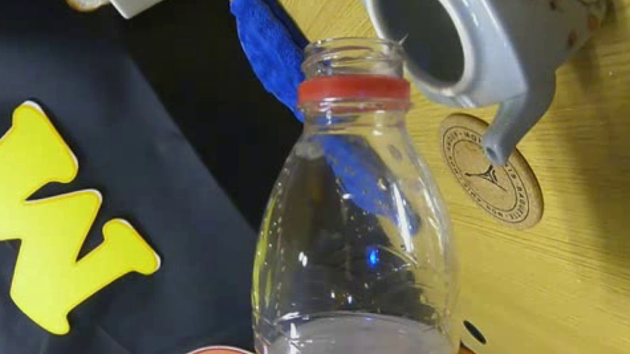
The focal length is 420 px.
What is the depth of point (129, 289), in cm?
58.3
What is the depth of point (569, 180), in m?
0.266
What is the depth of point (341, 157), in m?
0.097
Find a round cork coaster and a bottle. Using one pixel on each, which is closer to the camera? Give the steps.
Round cork coaster: at (504, 191), depth: about 35.1 cm
Bottle: at (357, 344), depth: about 9.2 cm
Depths: 9.2 < 35.1
Closer: bottle
